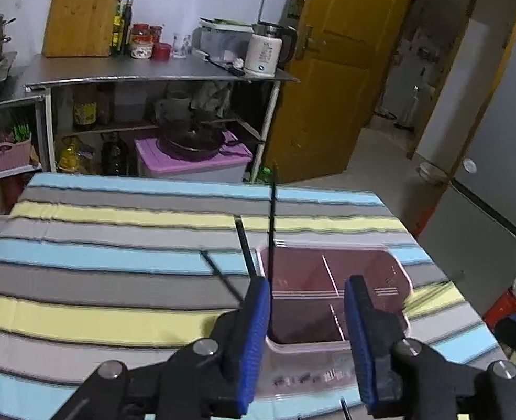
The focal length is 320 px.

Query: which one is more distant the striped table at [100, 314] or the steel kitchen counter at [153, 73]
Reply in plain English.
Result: The steel kitchen counter is further.
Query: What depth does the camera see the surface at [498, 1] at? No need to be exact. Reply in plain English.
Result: Depth: 6 feet.
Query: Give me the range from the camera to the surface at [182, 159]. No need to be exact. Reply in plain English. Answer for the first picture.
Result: The surface at [182, 159] sits about 5 feet away.
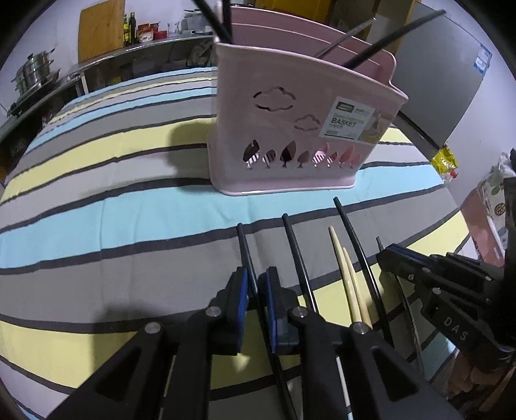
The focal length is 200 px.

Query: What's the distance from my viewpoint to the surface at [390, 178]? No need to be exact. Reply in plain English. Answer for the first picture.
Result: Approximately 8 feet.
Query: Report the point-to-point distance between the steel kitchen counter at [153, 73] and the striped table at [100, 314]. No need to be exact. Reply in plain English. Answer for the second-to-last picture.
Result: Estimated: 3 feet.
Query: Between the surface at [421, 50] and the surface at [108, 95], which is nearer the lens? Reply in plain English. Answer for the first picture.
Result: The surface at [108, 95], by the look of it.
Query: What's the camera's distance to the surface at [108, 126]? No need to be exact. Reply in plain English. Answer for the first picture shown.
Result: 4 feet.
